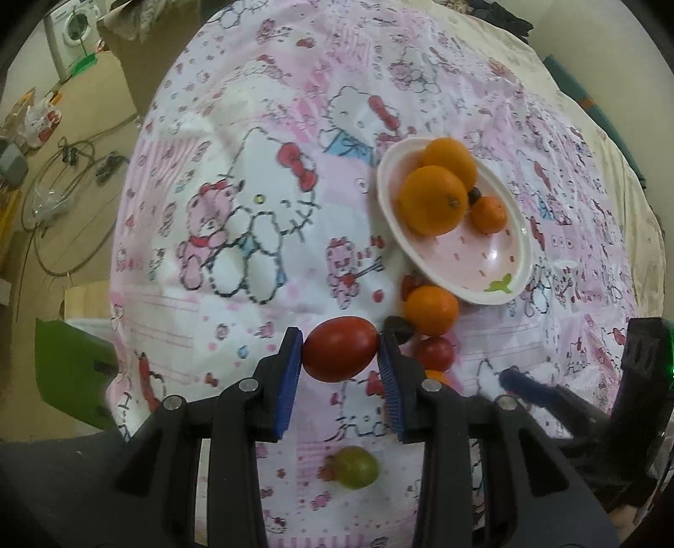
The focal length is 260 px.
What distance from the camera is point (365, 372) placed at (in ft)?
0.570

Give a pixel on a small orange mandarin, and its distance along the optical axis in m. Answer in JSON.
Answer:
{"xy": [432, 310], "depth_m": 0.180}

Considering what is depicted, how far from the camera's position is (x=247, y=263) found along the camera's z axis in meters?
0.165

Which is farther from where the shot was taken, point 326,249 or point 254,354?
point 326,249

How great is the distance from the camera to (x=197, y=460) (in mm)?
55

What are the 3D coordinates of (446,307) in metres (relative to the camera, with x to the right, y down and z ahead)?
(0.081, 0.028, 0.181)

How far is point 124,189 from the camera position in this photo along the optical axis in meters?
0.182

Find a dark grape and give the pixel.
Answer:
[399,329]

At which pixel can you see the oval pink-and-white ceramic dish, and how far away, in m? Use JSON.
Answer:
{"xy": [501, 261], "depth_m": 0.246}

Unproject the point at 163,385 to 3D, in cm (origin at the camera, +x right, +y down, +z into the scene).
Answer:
(-11.3, 7.5, 12.8)

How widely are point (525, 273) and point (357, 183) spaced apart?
19.9cm

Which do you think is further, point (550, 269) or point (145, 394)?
point (550, 269)

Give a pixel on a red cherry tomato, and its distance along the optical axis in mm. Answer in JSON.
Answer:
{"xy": [436, 353], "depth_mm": 182}

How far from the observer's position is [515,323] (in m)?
0.224

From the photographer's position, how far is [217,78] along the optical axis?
8.54 inches

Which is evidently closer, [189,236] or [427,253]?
[189,236]

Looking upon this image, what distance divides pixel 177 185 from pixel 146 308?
0.334 feet

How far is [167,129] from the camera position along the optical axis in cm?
19.7

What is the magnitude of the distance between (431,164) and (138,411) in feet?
1.097

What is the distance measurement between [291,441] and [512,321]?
236 mm

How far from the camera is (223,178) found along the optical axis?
0.174 m
